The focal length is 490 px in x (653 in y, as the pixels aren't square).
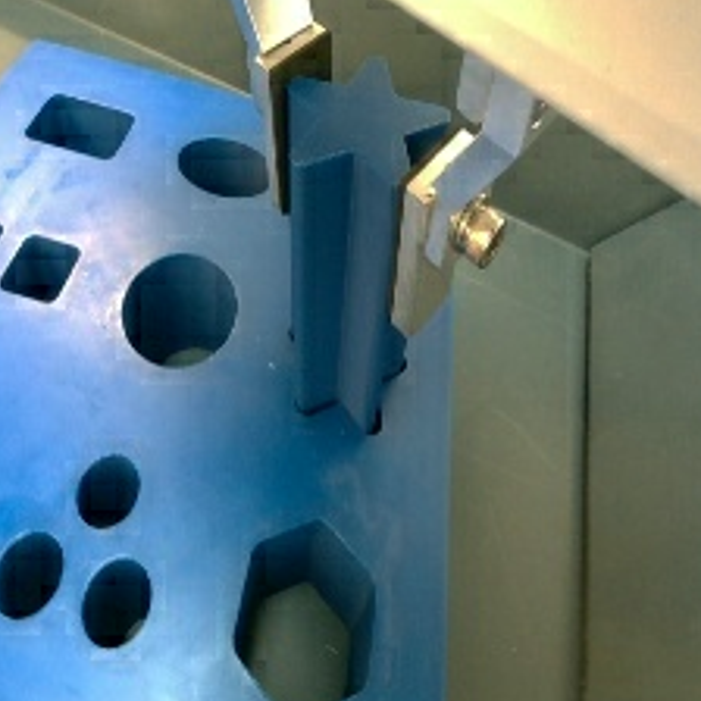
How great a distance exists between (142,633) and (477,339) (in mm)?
197

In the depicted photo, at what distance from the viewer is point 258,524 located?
145 millimetres

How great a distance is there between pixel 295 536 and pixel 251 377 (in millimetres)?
43

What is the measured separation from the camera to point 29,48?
0.765 feet

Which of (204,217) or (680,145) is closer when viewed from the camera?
(680,145)

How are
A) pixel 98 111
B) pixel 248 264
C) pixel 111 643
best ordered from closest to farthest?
pixel 111 643 < pixel 248 264 < pixel 98 111

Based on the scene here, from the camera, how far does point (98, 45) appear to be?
328mm

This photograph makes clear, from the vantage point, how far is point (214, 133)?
0.226 m

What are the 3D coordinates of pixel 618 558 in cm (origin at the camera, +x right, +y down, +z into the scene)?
(11.1, 6.5, 20.6)

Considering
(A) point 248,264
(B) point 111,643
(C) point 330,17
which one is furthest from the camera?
(C) point 330,17

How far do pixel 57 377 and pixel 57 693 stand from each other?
2.78 inches

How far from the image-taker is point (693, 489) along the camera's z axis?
201 millimetres

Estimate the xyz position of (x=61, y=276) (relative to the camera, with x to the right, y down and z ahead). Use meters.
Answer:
(-0.116, -0.022, 0.189)

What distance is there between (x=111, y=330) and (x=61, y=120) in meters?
0.114

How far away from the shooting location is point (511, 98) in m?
0.089

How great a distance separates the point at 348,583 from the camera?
157 millimetres

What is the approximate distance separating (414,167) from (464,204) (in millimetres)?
14

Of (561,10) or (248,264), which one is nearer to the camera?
(561,10)

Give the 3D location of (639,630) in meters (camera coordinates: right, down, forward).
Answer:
(0.109, 0.079, 0.188)

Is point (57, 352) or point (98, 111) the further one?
point (98, 111)

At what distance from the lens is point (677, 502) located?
202mm

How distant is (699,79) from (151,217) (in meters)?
0.182

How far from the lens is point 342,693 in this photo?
0.171m
